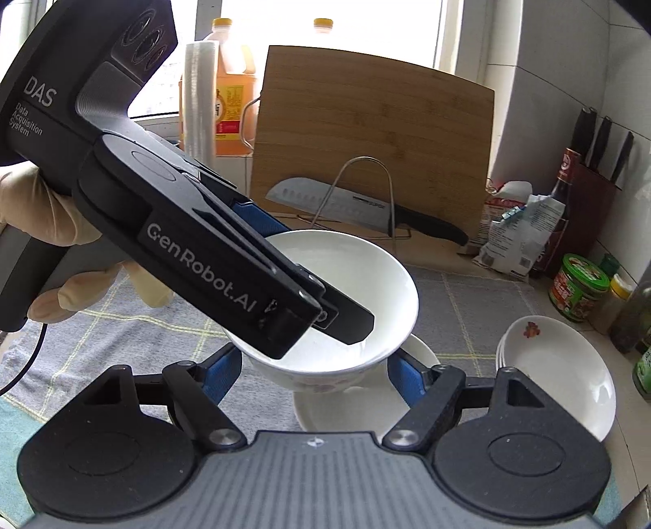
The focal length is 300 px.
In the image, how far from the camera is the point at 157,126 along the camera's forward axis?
1.692 feet

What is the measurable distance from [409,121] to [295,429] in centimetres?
40.5

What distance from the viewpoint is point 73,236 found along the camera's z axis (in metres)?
0.08

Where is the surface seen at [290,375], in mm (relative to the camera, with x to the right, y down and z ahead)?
(-10, 38, 117)

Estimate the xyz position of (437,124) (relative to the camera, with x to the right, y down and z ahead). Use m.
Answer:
(0.177, -0.224, 0.373)

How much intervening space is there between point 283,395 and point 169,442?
8.62 inches

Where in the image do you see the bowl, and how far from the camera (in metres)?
[379, 293], 0.175 metres

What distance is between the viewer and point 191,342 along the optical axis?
11.48 inches

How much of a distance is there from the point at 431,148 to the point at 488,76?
27.0 centimetres

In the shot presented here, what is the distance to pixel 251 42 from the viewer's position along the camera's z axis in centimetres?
39.2

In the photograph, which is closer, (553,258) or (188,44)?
(188,44)

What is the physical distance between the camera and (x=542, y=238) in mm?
391

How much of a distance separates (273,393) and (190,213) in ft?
0.74

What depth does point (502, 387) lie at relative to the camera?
7.2 centimetres

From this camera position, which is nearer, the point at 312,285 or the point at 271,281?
the point at 271,281

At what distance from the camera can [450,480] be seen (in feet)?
0.13

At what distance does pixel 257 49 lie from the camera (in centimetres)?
40.2

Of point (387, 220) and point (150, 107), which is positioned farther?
point (150, 107)
